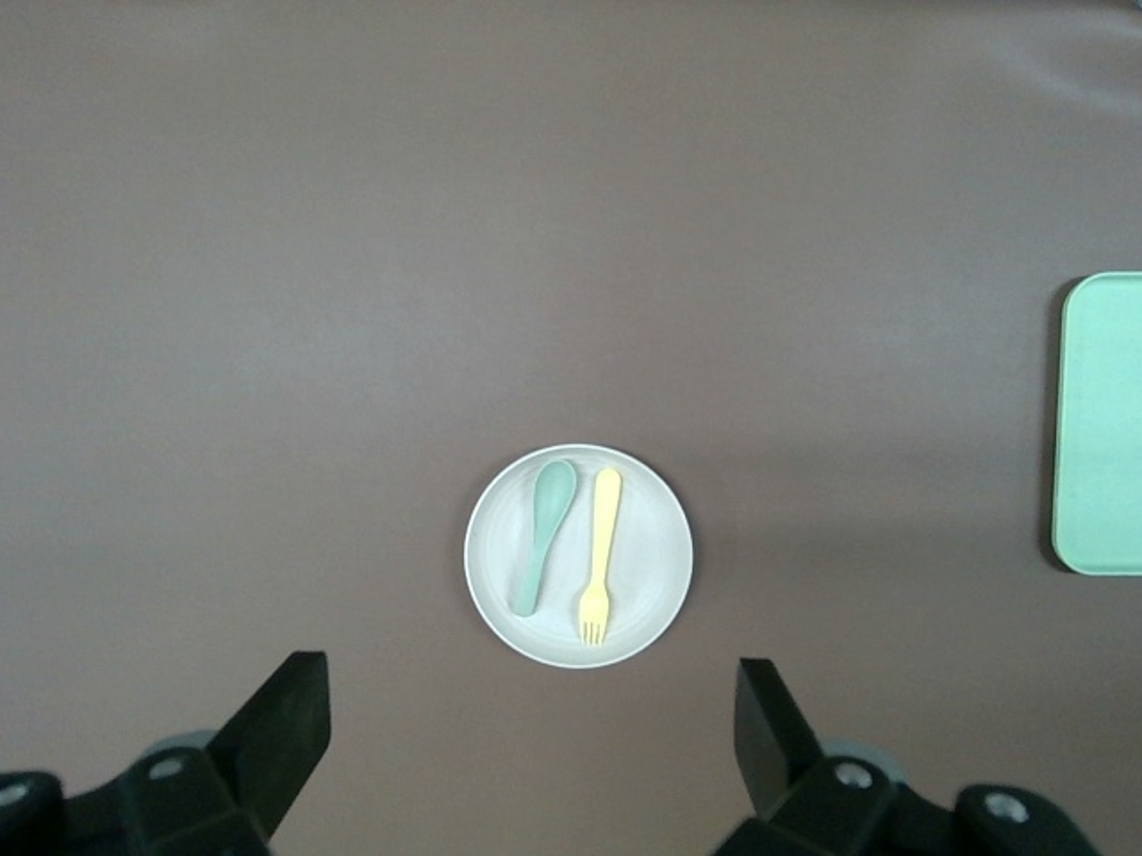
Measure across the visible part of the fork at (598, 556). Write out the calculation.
Real size ≈ 15.7 cm
Edges: (590, 642), (608, 468)
Apparent size = √((608 − 590)² + (642 − 468)²) = 175 px
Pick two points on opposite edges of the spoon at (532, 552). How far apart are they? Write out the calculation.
Real size ≈ 14.2 cm
Edges: (514, 610), (563, 461)
Apparent size = √((563 − 514)² + (610 − 461)²) = 157 px
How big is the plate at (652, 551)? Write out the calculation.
Real size ≈ 20.1 cm
Edges: (464, 556), (691, 556)
Apparent size = 691 − 464 = 227 px
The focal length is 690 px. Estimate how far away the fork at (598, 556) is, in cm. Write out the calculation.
Distance = focal length × real size / apparent size = 690 × 15.7 / 175 = 61.9 cm
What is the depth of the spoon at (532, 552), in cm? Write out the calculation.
Distance = focal length × real size / apparent size = 690 × 14.2 / 157 = 62.4 cm
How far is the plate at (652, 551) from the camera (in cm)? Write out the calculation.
Distance = focal length × real size / apparent size = 690 × 20.1 / 227 = 61.1 cm
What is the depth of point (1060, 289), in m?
0.61
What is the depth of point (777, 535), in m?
0.62
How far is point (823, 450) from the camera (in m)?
0.62
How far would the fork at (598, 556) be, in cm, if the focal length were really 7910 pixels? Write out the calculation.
Distance = focal length × real size / apparent size = 7910 × 15.7 / 175 = 709.6 cm
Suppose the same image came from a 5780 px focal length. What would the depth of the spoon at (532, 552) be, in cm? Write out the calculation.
Distance = focal length × real size / apparent size = 5780 × 14.2 / 157 = 522.8 cm
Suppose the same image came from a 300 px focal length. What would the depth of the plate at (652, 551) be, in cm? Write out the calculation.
Distance = focal length × real size / apparent size = 300 × 20.1 / 227 = 26.6 cm
